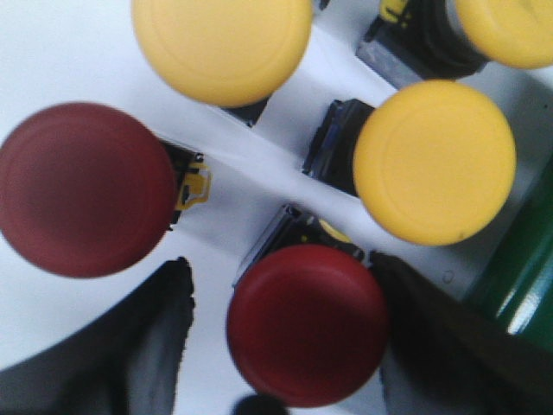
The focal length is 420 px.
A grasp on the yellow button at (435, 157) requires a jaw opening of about 0.038 metres.
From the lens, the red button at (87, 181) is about 0.089 metres away.
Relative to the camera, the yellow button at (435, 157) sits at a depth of 0.097 metres.
